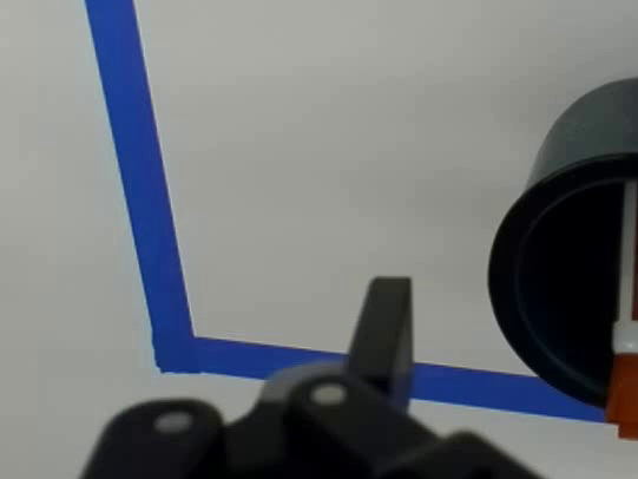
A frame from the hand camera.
Point [301, 280] lies at roughly forty-three centimetres from the camera.
The z-distance from the camera to point [407, 197] is thirty-nine centimetres.
Going straight from point [533, 115] to point [228, 47] covers fourteen centimetres.
The estimated depth of point [408, 191] from the camera is thirty-nine centimetres.
Looking at point [90, 381] and point [473, 6], what sits nearer the lens is point [473, 6].
Seen from the camera, point [533, 115] lies at a depth of thirty-five centimetres.
